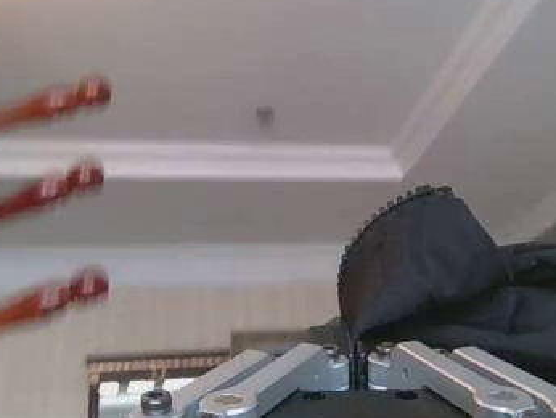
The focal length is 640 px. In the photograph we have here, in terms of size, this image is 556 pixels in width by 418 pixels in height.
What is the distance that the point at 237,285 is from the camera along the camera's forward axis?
3559 millimetres

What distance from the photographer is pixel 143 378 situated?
330.3 centimetres

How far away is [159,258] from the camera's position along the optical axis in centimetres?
349.0

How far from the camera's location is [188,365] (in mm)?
3381

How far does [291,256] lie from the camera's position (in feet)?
11.96

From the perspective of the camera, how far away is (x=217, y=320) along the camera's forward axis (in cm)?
347.8

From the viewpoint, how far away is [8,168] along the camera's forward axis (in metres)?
2.52

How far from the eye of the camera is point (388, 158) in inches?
114.11
